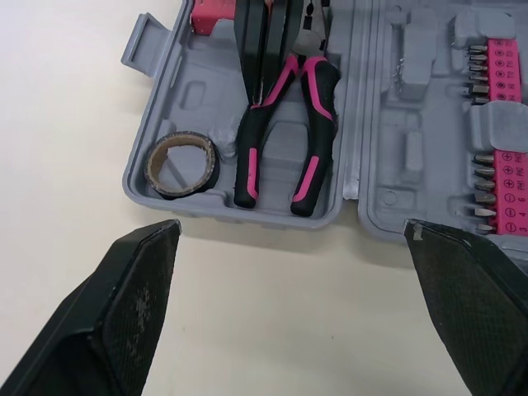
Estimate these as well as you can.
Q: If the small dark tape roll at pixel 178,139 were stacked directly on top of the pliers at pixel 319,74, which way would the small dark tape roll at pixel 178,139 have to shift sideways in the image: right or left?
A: Right.
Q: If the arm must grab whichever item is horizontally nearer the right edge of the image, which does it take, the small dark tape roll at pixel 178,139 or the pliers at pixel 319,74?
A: The pliers.
